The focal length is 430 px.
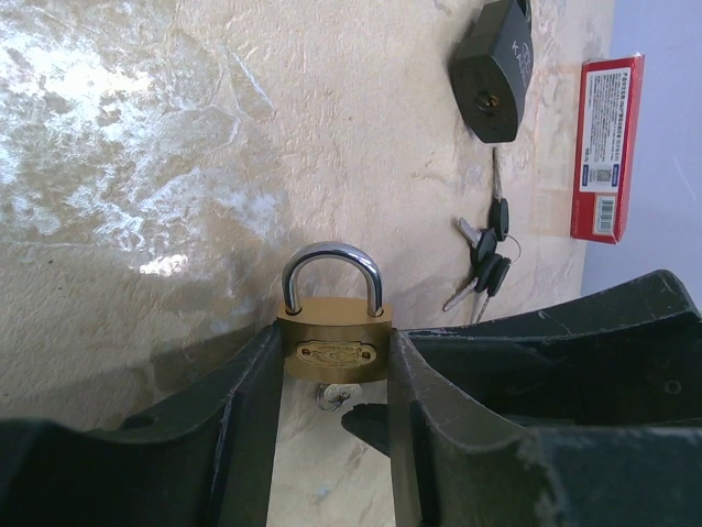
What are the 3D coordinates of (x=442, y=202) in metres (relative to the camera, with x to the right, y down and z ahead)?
(0.050, -0.033, 0.235)

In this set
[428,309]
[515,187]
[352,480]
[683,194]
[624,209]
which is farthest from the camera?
[683,194]

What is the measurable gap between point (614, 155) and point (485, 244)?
0.254m

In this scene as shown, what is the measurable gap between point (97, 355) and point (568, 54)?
419 millimetres

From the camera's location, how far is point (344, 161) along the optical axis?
16.7cm

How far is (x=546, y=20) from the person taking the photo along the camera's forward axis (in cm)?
31.4

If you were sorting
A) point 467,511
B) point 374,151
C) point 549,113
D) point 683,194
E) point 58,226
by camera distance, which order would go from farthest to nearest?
1. point 683,194
2. point 549,113
3. point 374,151
4. point 58,226
5. point 467,511

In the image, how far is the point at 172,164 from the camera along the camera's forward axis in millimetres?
114

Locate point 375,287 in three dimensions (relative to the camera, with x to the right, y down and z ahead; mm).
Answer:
(7, 7, 128)

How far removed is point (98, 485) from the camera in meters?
0.044

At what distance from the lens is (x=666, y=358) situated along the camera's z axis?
5.89 inches

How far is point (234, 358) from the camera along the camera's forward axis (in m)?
0.111

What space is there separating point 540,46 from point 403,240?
0.217 meters

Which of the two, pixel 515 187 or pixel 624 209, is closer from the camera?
pixel 515 187

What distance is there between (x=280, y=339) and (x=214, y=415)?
5.7 cm

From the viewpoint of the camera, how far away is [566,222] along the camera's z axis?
46.4 cm

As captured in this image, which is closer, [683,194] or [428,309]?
[428,309]

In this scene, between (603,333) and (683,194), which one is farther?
(683,194)

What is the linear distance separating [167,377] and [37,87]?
0.256 ft

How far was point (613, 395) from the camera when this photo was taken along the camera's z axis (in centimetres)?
15.8

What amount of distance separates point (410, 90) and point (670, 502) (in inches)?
7.47

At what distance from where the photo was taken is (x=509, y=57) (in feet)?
0.686

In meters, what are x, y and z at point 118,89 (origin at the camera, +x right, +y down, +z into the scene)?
(-0.055, -0.041, 0.101)
